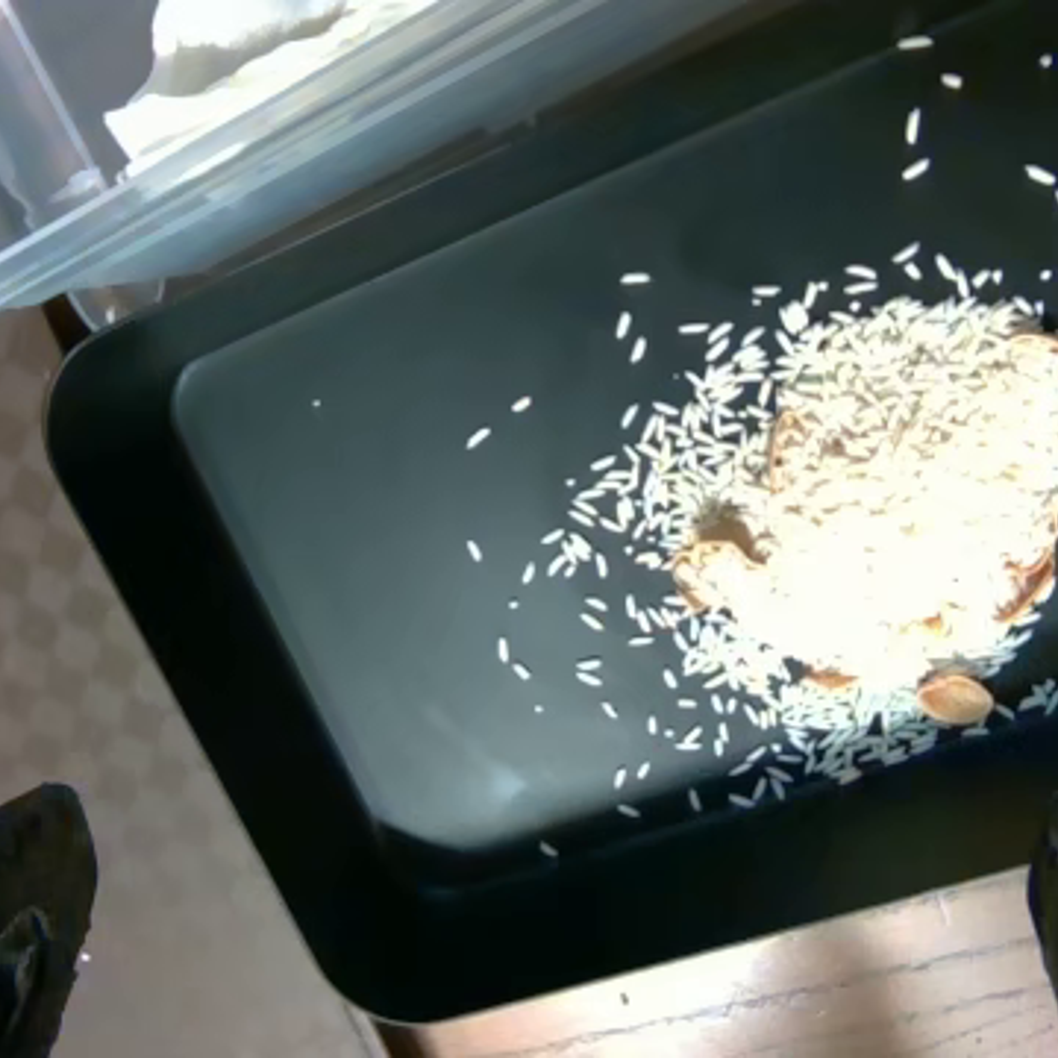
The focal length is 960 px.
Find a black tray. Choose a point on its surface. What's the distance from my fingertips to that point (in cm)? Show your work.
Where the fingertips would meet: pixel (547, 875), depth: about 9.5 cm
Black tray: pixel (280, 486), depth: about 25.2 cm
Ahead = object depth - fingertip depth = 25.2 - 9.5 = 15.7 cm
Right of the fingertips: about -7.1 cm
Down from the fingertips: about -4.5 cm
Straight-line distance = sqrt(ahead^2 + right^2 + down^2) = sqrt(15.7^2 + (-7.1)^2 + (-4.5)^2) = 17.8 cm
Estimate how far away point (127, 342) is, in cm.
21.8
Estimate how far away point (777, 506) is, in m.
0.234
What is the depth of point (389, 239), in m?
0.227
